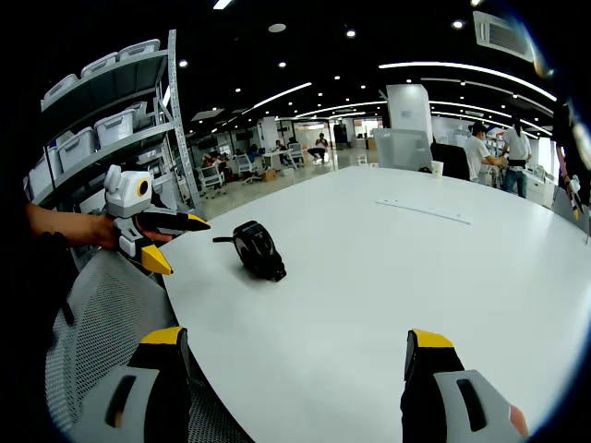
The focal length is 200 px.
<question>Distance of point (220, 176) from the lens (m)? A rough figure will do. Number only.</question>
<answer>4.72</answer>
<question>In terms of depth, which comes first from the camera: point (204, 184) or point (348, 361)?</question>
<answer>point (348, 361)</answer>
<question>Farther one, point (275, 179) or point (238, 269)?</question>
<answer>point (275, 179)</answer>
<question>Of point (375, 318) and point (262, 221), which sits deeper in the scene?</question>
<answer>point (262, 221)</answer>
<question>What's the 3D distance point (238, 269) to point (204, 184) (m)? A rough figure will do. Number only.</question>
<answer>5.00</answer>
